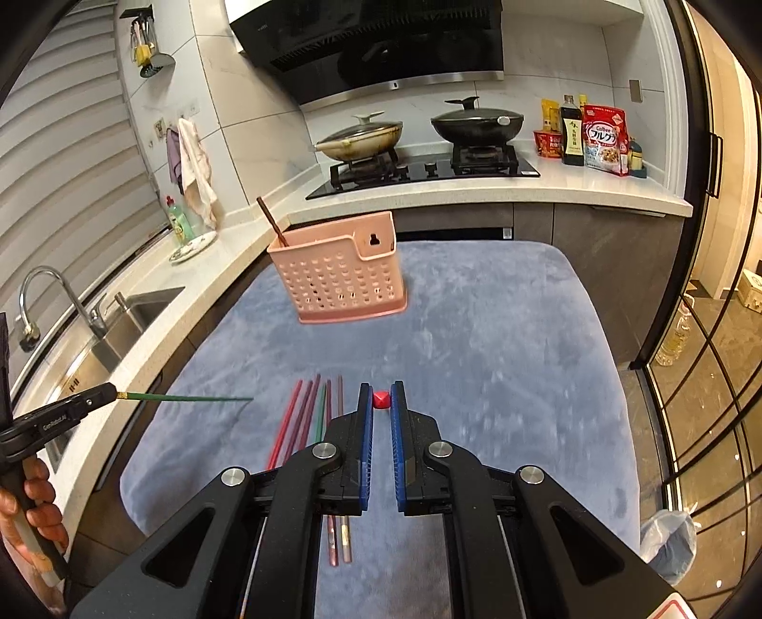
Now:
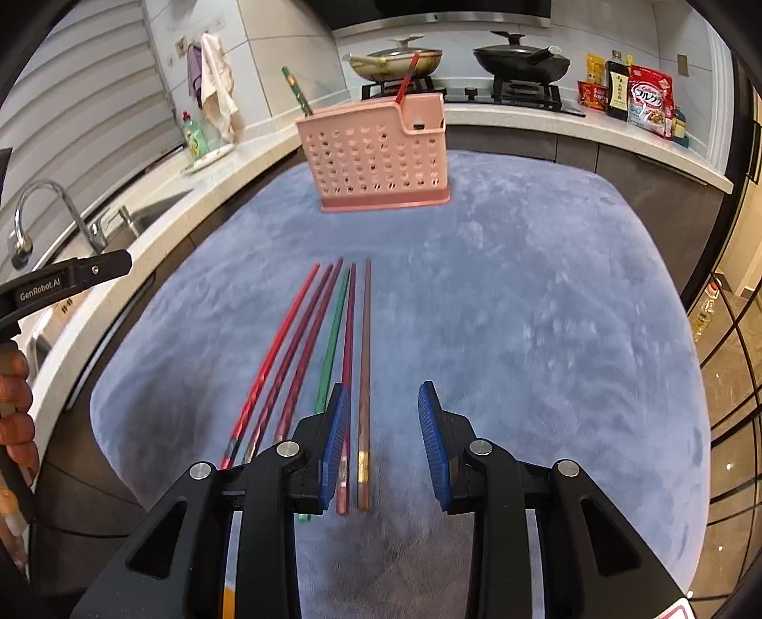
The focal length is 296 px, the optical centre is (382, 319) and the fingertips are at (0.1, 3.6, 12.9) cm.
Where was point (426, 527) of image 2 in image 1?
[390, 572]
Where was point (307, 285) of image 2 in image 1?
[294, 399]
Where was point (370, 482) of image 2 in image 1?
[351, 545]
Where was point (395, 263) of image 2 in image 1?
[361, 377]
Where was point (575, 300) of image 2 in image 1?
[506, 396]
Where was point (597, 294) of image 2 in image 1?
[528, 386]
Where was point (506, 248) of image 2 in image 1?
[451, 355]
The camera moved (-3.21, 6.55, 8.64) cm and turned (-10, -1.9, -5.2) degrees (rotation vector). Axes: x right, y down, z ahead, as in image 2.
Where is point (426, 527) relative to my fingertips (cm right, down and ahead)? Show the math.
Match in image 1: (390, 572)
Lens distortion: too large to triangulate
Estimated depth ≈ 14.8 cm
Right of the camera ≈ 2.6 cm
Down from the camera ≈ 12.8 cm
Offset = (right, down, depth) − fingertips = (2.6, 12.8, 14.8) − (0.1, 3.6, 12.9) = (2.5, 9.2, 1.9) cm
Between the fingers? no
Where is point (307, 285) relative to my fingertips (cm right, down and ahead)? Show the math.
Match in image 1: (294, 399)
Lens distortion: too large to triangulate
Estimated depth ≈ 30.1 cm
Right of the camera ≈ -7.8 cm
Down from the camera ≈ -3.6 cm
Offset = (right, down, depth) − fingertips = (-7.8, -3.6, 30.1) − (0.1, 3.6, 12.9) = (-7.9, -7.2, 17.2) cm
Between the fingers? no
